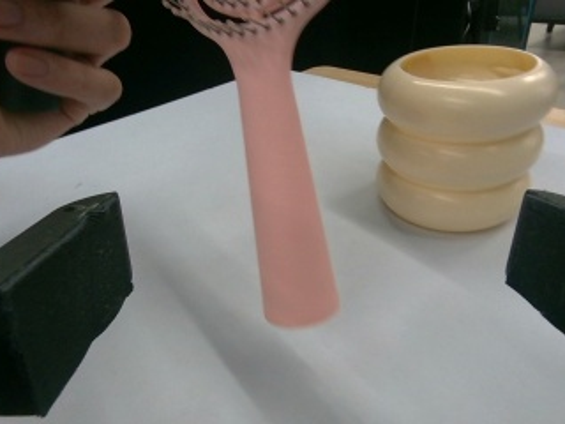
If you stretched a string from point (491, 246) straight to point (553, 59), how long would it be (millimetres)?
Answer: Close to 3254 mm.
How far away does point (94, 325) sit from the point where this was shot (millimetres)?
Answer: Around 76 mm.
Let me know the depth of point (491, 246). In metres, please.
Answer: The camera is 0.240 m from point (491, 246).
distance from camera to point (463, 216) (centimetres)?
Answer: It's roughly 23.9 cm from the lens.
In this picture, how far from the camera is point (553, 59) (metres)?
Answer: Roughly 2.696 m.
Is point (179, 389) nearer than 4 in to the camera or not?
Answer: nope
